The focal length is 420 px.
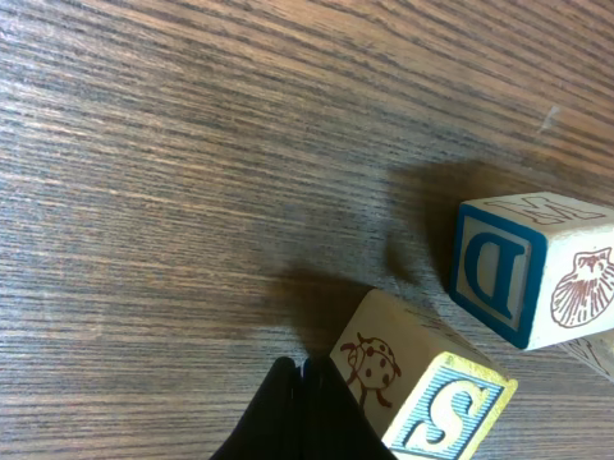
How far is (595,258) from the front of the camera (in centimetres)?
9.2

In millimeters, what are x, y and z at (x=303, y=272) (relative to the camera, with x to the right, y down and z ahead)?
(-1, 11, 104)

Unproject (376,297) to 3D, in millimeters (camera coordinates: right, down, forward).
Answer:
(18, 18, 108)

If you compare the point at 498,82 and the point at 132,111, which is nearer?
the point at 132,111

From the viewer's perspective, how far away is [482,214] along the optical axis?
0.103 meters

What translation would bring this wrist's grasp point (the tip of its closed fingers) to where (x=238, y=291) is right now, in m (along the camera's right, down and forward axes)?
(-0.016, -0.019, 0.005)

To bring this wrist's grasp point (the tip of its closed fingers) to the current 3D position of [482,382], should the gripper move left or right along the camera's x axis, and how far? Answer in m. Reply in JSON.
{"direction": "right", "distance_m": 0.040}

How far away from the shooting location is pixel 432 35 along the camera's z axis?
9.6cm

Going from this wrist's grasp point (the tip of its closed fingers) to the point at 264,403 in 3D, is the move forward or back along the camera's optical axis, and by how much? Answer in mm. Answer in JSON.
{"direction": "back", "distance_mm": 25}

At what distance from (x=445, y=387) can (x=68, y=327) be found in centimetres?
8.3

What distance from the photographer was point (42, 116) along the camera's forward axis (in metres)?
0.076

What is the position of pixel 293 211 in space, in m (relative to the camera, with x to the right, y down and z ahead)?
(-0.003, -0.004, 0.098)

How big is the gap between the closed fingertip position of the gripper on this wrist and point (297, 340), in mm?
15

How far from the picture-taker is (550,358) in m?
0.147

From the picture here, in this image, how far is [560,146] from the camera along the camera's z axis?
0.389ft

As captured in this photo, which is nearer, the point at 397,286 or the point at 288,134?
the point at 288,134

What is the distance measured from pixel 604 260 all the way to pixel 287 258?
0.073 meters

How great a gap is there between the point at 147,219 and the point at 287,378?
0.144 ft

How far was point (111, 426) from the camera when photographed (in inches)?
3.95

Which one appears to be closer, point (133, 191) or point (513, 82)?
point (133, 191)

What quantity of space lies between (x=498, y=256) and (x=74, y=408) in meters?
0.106

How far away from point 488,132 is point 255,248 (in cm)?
6.8

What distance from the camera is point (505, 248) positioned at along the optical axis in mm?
97

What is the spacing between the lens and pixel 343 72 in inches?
3.62

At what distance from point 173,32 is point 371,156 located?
0.165 ft
